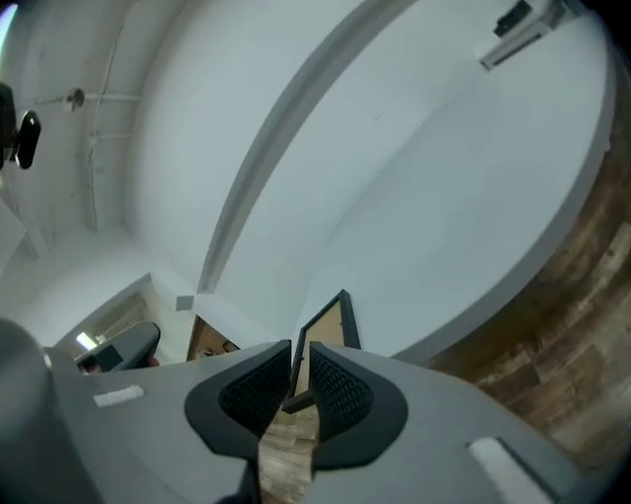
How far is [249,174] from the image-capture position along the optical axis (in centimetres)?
103.3

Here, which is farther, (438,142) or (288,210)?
(288,210)

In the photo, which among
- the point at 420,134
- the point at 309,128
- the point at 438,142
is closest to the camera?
the point at 438,142

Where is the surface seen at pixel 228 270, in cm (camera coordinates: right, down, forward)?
(-82.8, 17.1, 147.6)

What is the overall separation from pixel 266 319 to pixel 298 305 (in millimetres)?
489

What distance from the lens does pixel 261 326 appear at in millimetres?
1752

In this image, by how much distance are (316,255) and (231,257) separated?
77.2 centimetres

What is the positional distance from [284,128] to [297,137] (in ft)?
0.342

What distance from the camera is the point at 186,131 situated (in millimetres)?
866

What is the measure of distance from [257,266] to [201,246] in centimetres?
52.4

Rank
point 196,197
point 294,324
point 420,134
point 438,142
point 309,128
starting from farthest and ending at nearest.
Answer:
point 294,324 → point 196,197 → point 309,128 → point 420,134 → point 438,142

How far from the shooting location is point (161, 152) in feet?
3.151

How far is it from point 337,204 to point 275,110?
65.8 cm

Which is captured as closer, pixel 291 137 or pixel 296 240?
pixel 291 137

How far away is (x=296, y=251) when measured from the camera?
123.2cm

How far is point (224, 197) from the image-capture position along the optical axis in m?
1.034

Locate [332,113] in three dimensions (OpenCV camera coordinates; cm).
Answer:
(10.4, -78.0, 81.0)

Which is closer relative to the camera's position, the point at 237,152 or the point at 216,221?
the point at 237,152

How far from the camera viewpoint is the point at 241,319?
1.744 m

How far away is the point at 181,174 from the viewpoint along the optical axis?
1.016 meters

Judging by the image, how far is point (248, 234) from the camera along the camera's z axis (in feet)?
4.122

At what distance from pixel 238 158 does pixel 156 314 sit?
3.547 metres

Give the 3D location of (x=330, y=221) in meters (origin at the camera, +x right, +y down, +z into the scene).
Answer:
(0.095, -0.200, 1.085)
